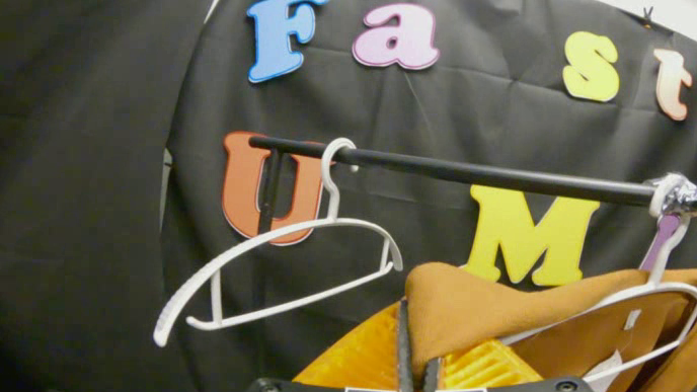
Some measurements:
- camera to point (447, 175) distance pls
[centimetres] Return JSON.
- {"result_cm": 24.1}
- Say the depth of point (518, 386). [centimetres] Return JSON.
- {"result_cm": 6.5}
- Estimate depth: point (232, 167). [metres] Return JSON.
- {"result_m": 0.815}
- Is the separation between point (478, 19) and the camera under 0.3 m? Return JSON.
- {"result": false}
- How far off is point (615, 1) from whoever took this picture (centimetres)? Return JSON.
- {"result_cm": 64.7}
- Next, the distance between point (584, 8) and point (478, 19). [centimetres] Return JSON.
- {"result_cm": 35.8}
